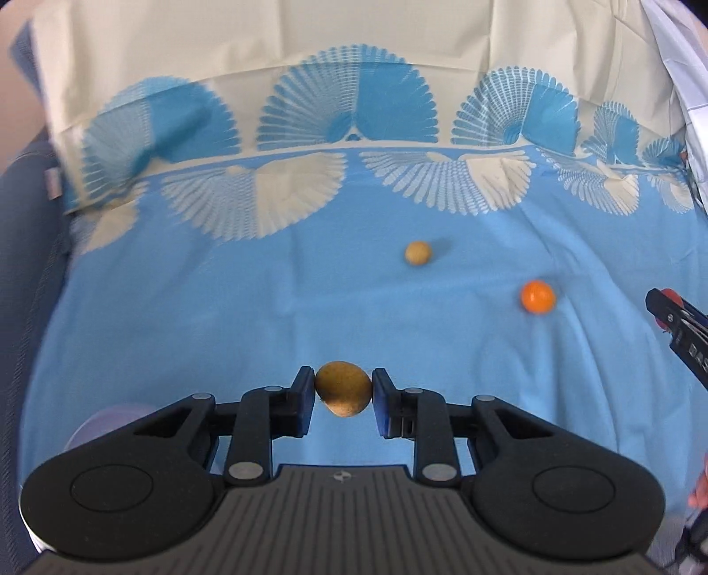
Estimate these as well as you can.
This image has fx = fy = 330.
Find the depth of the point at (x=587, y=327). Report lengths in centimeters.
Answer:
29.9 centimeters
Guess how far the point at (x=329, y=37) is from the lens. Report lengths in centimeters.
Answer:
33.9 centimeters
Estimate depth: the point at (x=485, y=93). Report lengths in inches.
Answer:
16.3 inches
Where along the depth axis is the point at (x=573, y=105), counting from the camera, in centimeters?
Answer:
39.4 centimeters
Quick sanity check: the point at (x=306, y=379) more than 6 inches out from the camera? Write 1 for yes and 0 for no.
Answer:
0
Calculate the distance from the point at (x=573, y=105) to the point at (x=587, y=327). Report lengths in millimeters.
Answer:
395 millimeters
